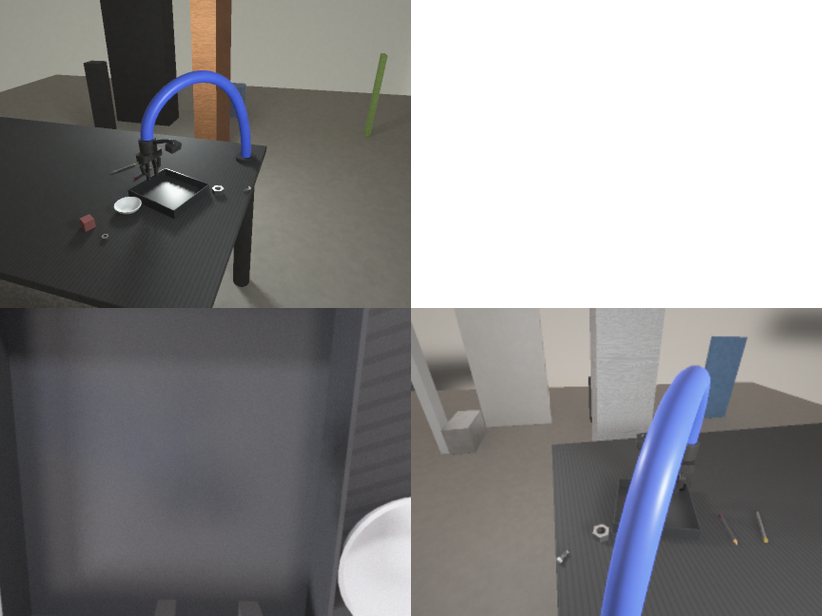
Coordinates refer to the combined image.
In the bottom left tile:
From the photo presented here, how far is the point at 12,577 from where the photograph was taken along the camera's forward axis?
19.4 centimetres

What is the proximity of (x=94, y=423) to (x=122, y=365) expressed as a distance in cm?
4.0

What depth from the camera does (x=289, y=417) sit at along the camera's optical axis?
0.201 metres

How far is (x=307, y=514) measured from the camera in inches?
8.42

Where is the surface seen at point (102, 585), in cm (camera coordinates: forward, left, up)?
(21.8, 7.2, -8.7)

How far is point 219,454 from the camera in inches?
8.00

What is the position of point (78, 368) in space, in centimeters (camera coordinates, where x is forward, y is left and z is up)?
(18.9, 7.8, 5.7)

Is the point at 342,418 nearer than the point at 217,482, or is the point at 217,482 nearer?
the point at 342,418

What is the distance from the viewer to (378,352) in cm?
19.9

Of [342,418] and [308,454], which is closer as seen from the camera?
[342,418]

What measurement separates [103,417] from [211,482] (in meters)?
0.079

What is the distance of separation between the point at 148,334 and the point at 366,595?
0.221 m

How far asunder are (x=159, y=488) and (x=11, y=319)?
0.445ft

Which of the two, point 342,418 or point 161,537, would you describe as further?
point 161,537

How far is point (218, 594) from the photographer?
22.3 cm

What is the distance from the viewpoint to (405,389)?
204mm

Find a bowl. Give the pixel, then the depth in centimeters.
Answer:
(403,559), 22.2 centimeters

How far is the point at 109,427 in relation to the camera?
0.645 ft
